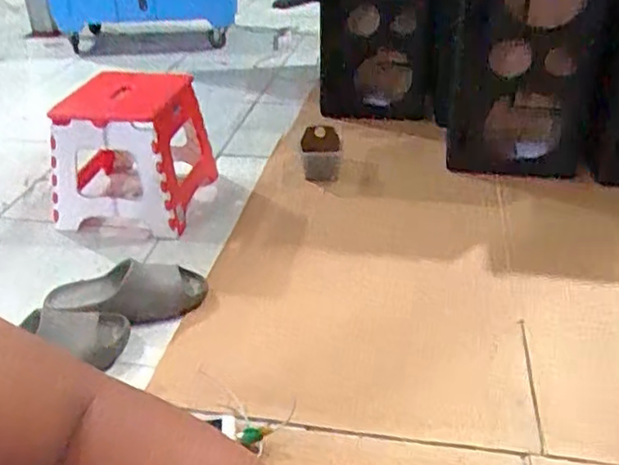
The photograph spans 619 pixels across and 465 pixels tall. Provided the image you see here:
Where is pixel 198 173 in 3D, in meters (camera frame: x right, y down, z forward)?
(-0.257, -0.138, 1.512)

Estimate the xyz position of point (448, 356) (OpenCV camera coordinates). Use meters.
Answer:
(0.241, 0.216, 1.135)

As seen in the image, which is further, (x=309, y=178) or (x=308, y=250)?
(x=309, y=178)

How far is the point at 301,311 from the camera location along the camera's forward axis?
50.90 inches

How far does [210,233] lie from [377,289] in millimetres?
370

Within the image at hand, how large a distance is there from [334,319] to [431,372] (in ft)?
0.742

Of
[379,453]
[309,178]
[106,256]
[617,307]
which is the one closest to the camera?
[379,453]

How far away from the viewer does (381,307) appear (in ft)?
4.038

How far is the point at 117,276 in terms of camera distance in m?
1.157

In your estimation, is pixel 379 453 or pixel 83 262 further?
pixel 83 262

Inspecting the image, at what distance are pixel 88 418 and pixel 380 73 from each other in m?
1.389

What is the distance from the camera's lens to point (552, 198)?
4.724 feet

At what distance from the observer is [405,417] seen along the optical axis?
110.4 cm

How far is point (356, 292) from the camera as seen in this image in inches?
49.68

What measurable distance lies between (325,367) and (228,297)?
0.248m

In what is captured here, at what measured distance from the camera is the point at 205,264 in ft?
4.375

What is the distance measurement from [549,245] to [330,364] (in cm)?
60.0

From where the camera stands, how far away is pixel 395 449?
88.2 centimetres

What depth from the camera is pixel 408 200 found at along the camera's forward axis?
55.48 inches

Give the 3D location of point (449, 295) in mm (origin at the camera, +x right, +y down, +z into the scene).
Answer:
(246, 110, 1150)

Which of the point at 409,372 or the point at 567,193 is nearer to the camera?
the point at 409,372

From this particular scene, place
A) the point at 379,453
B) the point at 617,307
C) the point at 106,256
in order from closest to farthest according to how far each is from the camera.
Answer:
1. the point at 379,453
2. the point at 617,307
3. the point at 106,256

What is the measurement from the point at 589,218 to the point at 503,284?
41.7 centimetres
